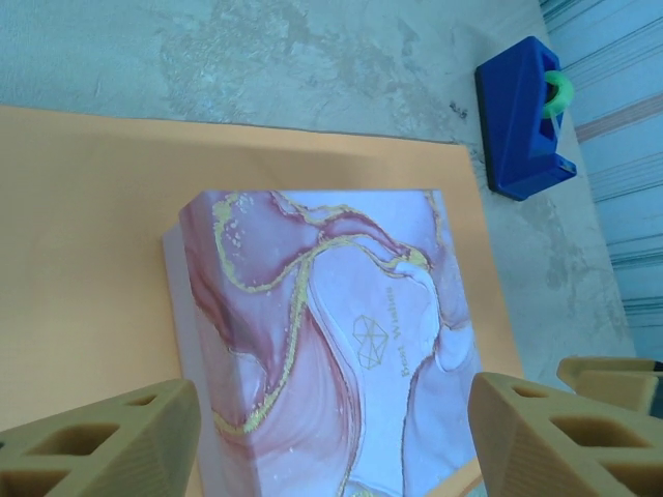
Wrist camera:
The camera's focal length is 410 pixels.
Query: Suppose the arm on whichever side of the frame is closer handles the paper @ (x=83, y=259). Is that the right-side arm?
Result: No.
Query: To tow the dispenser closer to the centre of the photo, which side of it should the rope be tied to, right or left?
Result: Left.
Query: Which way, right or left, is the correct direction to pan the camera to centre the paper @ (x=83, y=259)?
Result: Left.
